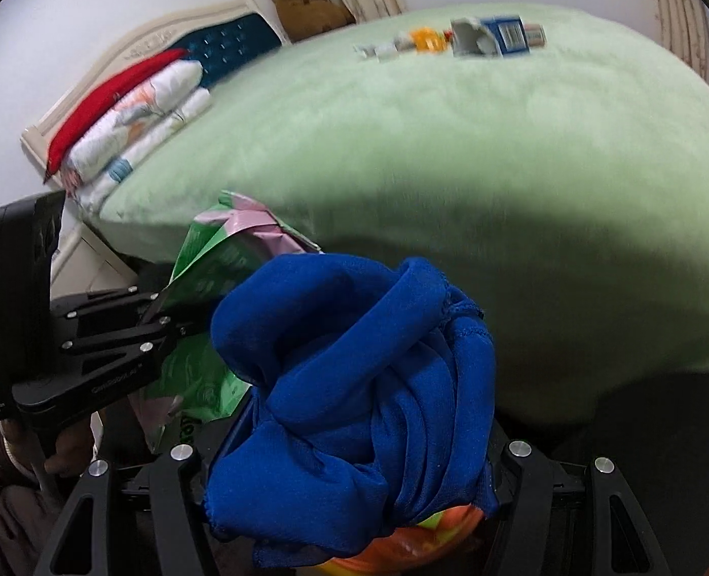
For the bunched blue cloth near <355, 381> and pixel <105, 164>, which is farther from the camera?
pixel <105, 164>
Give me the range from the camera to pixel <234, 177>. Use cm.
27.4 cm
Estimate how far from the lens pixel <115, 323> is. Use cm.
13.9 cm
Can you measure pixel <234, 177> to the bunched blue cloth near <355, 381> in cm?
26.6 cm
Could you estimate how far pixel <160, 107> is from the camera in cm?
79.2 cm
